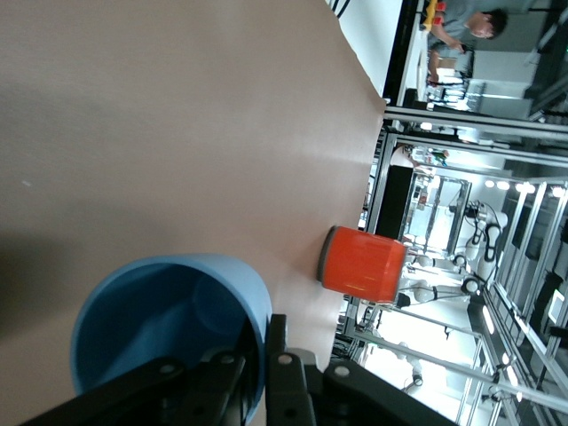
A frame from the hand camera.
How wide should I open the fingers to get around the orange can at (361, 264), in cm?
20 centimetres
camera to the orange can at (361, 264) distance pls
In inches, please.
34 inches
